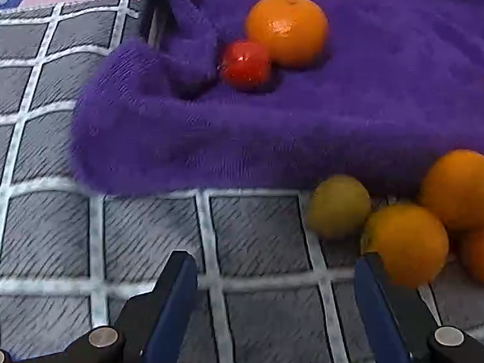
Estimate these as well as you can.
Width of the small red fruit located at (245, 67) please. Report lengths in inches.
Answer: Close to 0.9 inches.
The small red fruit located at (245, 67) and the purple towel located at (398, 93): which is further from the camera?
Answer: The purple towel, by depth.
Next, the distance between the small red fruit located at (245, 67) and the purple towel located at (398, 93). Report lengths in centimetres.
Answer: I get 9.2 centimetres.
